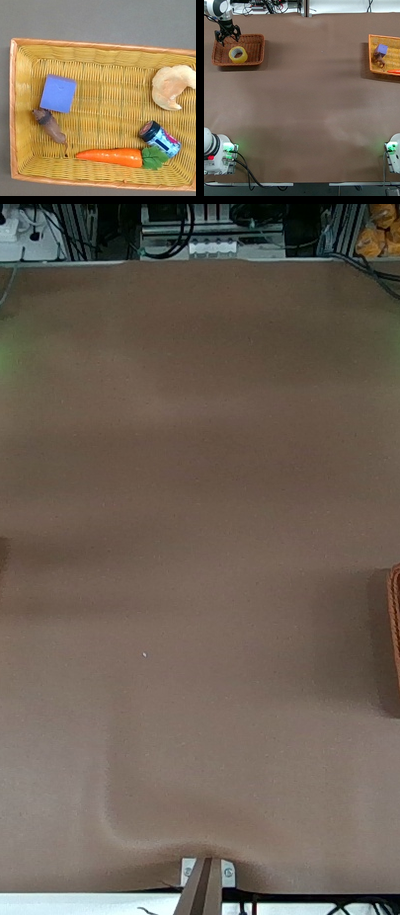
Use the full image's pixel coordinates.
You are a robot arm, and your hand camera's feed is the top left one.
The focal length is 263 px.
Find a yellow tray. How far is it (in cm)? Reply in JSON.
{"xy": [24, 107], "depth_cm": 54.1}
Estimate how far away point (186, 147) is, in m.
0.556
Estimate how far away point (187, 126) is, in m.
0.551
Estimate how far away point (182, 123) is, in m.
0.559
